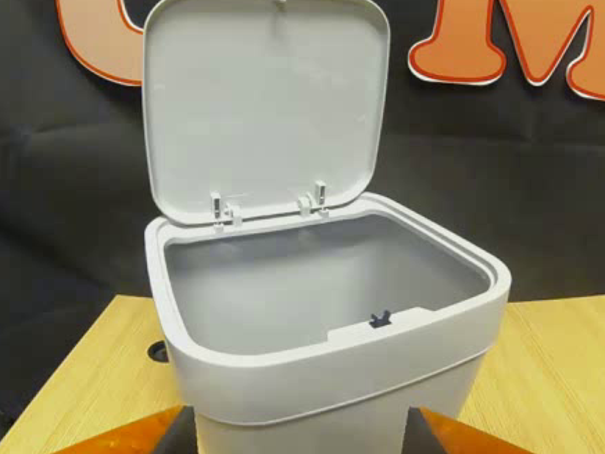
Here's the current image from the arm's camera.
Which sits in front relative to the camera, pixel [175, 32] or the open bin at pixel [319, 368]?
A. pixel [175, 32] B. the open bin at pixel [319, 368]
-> B
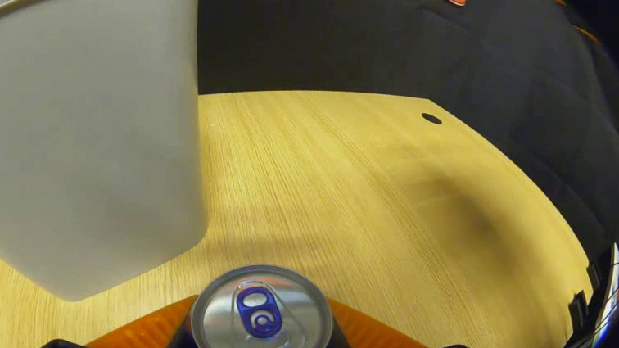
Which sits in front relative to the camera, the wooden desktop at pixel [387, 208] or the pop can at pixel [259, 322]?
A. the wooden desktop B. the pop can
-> B
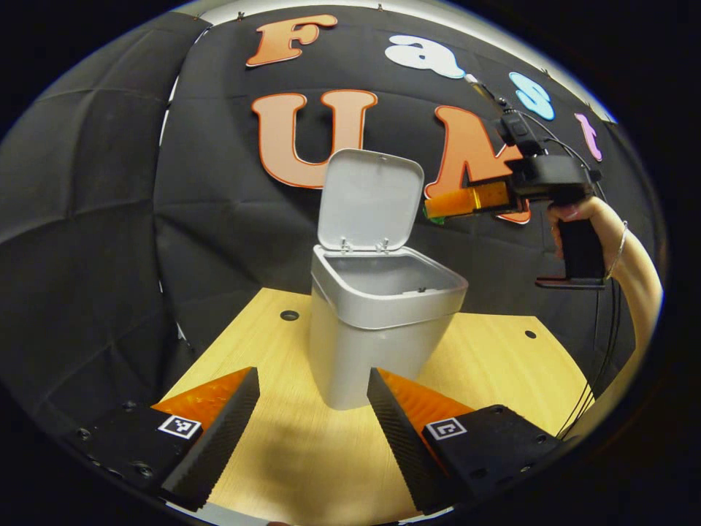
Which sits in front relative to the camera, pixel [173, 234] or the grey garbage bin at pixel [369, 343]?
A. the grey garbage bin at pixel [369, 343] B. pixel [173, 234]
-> A
